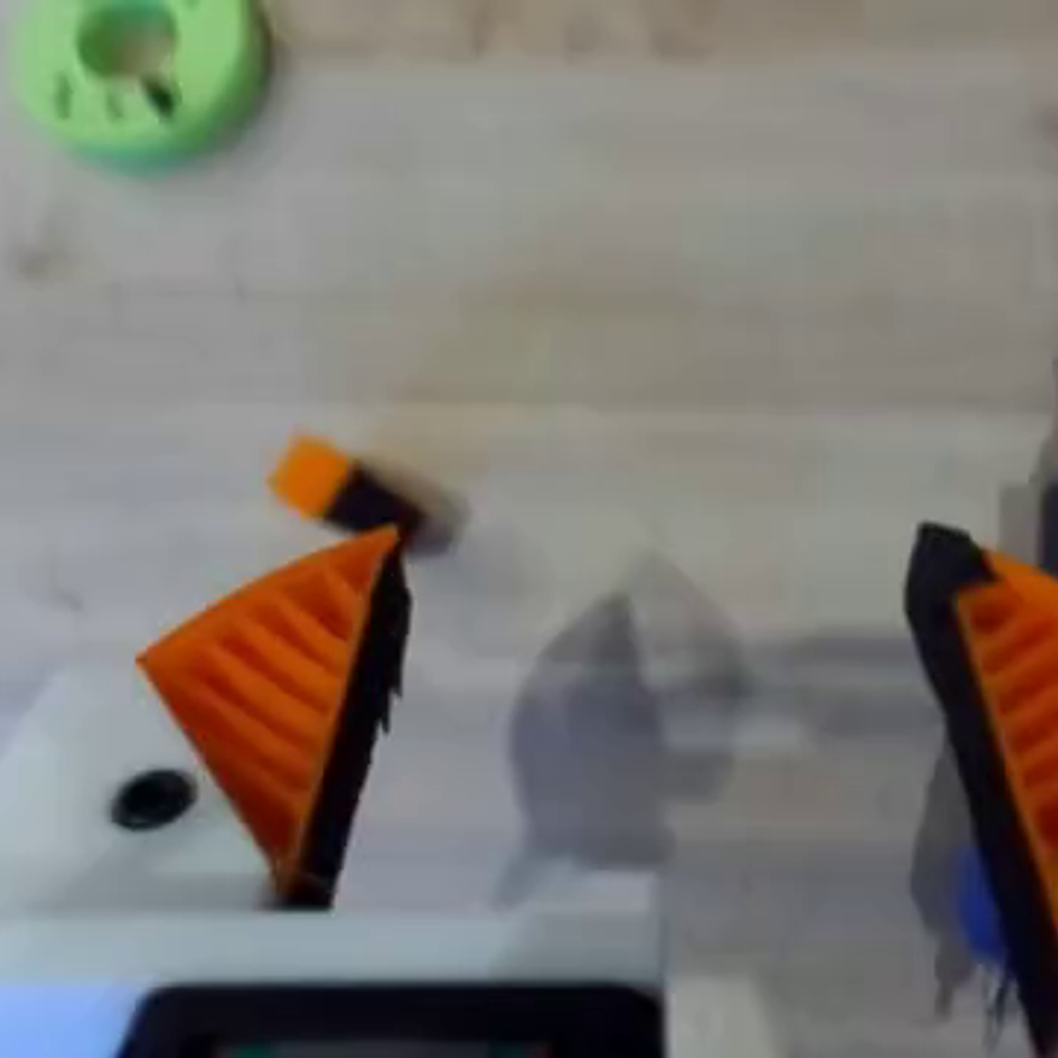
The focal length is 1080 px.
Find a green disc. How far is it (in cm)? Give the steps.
Pixel: (136, 69)
Opposite edges: (16, 83), (260, 83)
Size in the image = 260 − 16 = 244 px
True size ≈ 8.6 cm
Distance = focal length × true size ÷ size in the image = 1080 × 8.6 ÷ 244 = 38.1 cm
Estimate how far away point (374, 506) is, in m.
0.322
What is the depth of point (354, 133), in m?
0.398
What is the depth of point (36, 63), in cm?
38.8
